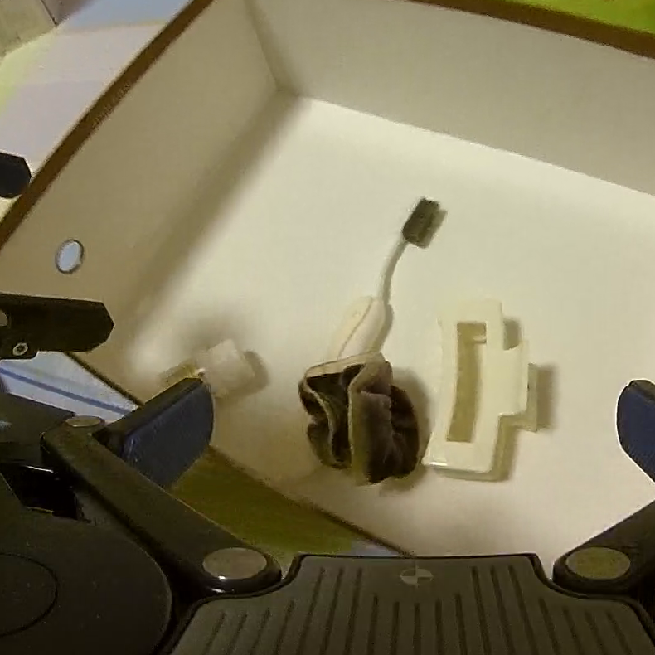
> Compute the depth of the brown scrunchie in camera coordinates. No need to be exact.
10 inches
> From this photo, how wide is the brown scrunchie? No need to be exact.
2 inches
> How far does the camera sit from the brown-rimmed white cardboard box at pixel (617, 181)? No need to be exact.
14 inches
